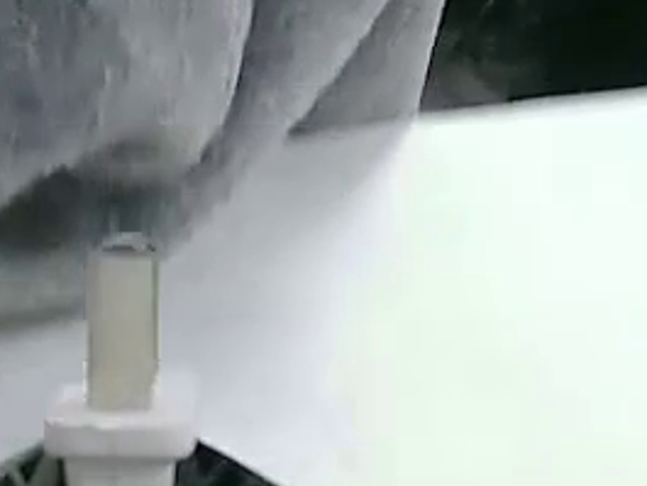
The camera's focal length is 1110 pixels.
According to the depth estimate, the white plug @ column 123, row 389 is 12.4 cm from the camera.
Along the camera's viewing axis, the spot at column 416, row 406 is 38.8 cm out.
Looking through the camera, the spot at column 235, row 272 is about 41.4 cm away.
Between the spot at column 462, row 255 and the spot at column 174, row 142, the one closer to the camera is the spot at column 174, row 142.
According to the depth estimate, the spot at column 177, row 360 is 37.1 cm from the camera.
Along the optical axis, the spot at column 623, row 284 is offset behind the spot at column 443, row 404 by 7.8 cm.
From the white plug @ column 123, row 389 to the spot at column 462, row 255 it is 34.4 cm.
